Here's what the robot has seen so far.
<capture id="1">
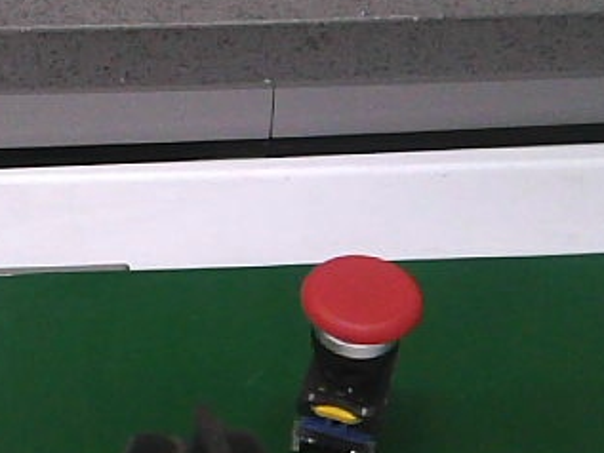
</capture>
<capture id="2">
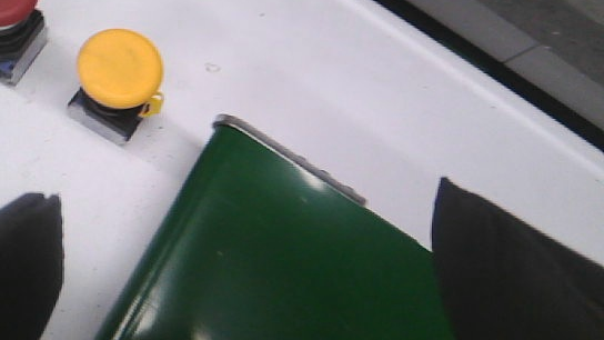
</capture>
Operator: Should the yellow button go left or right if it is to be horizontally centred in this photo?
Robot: Right
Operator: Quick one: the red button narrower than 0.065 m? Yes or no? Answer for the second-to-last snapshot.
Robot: Yes
